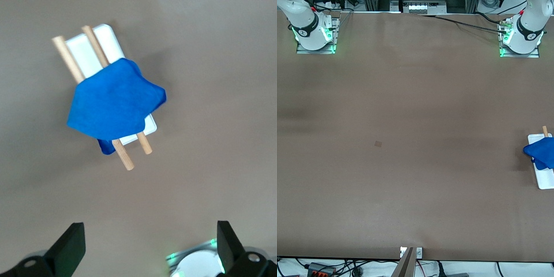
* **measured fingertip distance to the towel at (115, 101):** 23.9 cm
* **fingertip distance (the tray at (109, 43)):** 38.1 cm
